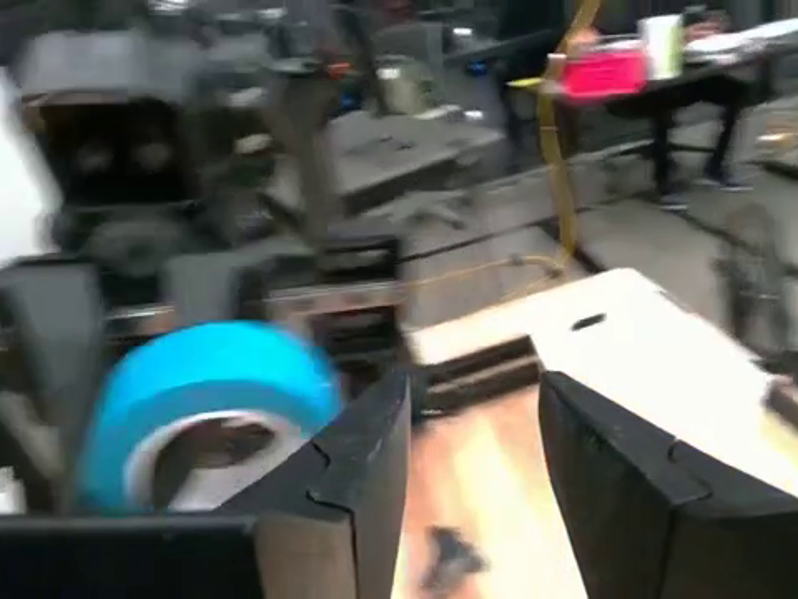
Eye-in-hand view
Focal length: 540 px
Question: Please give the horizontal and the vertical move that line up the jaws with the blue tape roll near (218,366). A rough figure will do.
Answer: Shift it 0.05 metres to the left and 0.01 metres up.

